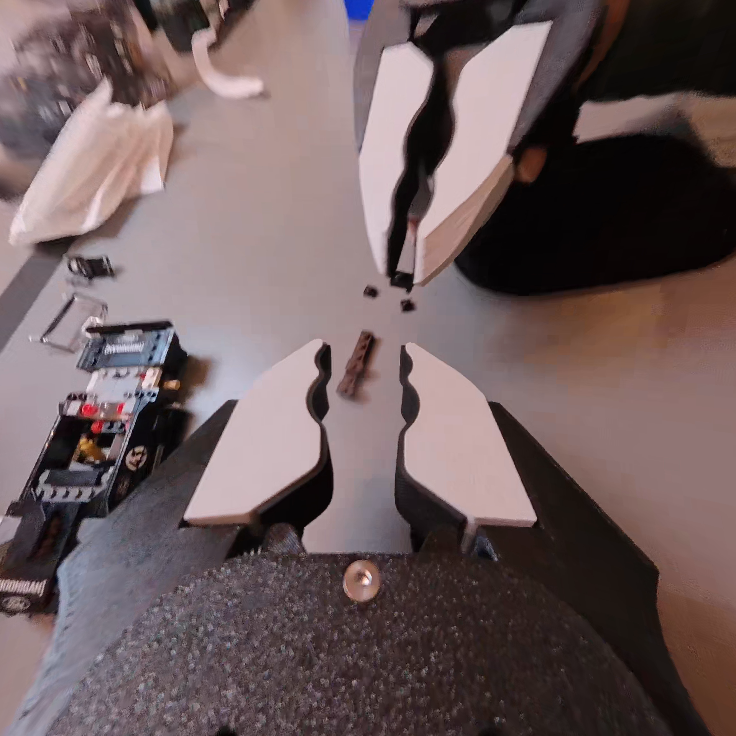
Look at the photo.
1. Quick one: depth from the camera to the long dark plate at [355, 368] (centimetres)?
Approximately 19.5 cm.
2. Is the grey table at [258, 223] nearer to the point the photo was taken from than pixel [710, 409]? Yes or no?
No
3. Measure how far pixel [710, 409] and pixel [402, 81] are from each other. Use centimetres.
Close to 21.9 cm.
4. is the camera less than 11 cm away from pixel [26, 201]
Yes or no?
No
